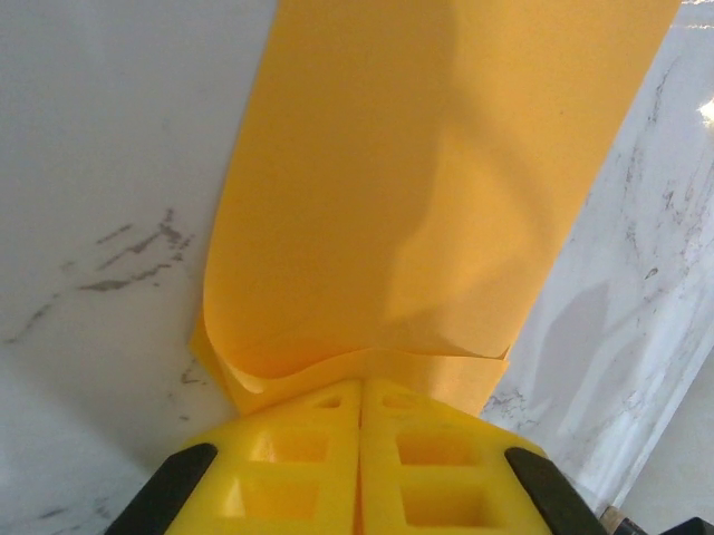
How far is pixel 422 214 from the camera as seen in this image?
82mm

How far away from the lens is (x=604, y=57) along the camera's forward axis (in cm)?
10.2

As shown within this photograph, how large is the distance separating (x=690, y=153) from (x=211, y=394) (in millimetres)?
199

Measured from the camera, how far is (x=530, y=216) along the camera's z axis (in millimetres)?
109

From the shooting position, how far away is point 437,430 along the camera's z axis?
0.229ft

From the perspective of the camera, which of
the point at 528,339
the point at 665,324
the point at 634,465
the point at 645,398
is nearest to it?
the point at 528,339

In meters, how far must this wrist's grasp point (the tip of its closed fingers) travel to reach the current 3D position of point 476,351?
0.04

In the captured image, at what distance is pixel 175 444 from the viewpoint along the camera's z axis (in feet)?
0.22

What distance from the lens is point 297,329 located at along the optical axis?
74 millimetres

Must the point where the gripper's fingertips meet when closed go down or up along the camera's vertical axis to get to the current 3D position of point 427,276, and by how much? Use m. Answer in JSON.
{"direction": "up", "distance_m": 0.027}

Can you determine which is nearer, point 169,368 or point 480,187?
point 169,368

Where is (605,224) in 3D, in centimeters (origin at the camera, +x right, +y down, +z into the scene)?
(8.3, -1.4, 14.4)

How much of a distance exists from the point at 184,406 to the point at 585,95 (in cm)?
10.8

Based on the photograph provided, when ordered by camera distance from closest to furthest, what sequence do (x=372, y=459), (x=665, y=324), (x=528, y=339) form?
(x=372, y=459) < (x=528, y=339) < (x=665, y=324)

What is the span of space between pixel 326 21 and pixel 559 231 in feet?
0.30

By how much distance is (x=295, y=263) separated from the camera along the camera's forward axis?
0.223 feet

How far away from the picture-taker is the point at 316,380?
0.08 m

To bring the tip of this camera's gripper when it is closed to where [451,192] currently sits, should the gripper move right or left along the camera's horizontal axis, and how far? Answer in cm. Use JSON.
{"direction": "right", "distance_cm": 1.8}

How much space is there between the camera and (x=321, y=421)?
0.07 m

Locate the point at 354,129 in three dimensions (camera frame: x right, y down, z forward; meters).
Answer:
(0.000, -0.020, 0.065)

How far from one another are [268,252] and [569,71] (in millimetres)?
79

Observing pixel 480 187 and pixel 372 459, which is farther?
pixel 480 187

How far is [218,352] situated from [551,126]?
0.283 feet

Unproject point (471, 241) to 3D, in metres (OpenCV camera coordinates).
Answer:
(0.025, -0.005, 0.096)

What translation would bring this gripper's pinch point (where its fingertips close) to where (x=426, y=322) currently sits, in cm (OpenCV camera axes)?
(1.5, -1.7, 0.2)

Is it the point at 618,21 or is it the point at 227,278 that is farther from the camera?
the point at 618,21

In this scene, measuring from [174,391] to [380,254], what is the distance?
40 mm
